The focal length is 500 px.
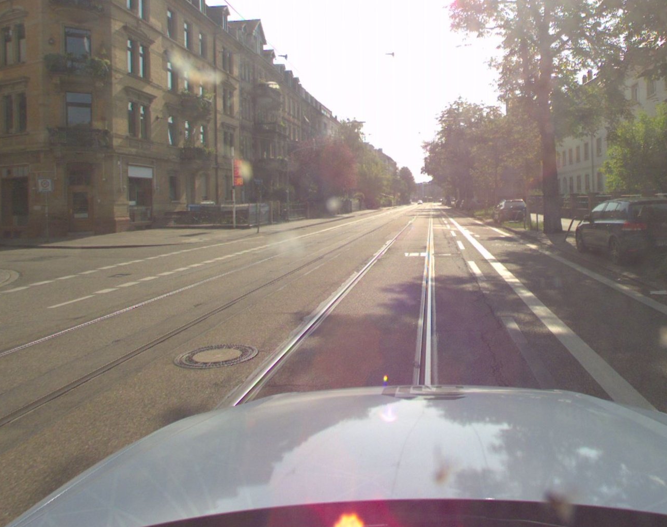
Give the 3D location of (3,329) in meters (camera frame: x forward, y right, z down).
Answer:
(7.69, -4.29, 0.80)

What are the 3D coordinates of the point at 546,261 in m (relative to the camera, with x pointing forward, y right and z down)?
(12.37, 5.56, 0.00)

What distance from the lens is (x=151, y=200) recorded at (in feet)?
107

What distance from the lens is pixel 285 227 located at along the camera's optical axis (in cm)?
3736

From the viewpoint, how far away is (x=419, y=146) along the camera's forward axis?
60405mm

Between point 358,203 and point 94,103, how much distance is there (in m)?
53.7

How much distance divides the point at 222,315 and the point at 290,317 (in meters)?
1.07

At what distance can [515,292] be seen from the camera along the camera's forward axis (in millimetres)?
8409

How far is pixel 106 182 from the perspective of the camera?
28669mm

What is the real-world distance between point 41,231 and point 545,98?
982 inches

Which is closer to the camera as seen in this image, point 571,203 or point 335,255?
point 335,255

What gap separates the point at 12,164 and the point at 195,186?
1190 centimetres

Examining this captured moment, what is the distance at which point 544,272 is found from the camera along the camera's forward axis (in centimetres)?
1063

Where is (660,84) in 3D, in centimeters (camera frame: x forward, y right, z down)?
(809, 604, -321)

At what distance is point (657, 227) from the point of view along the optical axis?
31.7 feet

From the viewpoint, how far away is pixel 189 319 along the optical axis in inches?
301

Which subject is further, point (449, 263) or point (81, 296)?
point (449, 263)

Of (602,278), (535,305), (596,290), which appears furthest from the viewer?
(602,278)

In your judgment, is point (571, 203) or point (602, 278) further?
point (571, 203)

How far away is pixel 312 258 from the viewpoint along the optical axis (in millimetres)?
15195

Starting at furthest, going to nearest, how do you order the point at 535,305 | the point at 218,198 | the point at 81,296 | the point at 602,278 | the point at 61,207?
the point at 218,198, the point at 61,207, the point at 81,296, the point at 602,278, the point at 535,305

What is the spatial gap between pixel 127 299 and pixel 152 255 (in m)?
9.39

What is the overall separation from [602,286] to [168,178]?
3152 cm
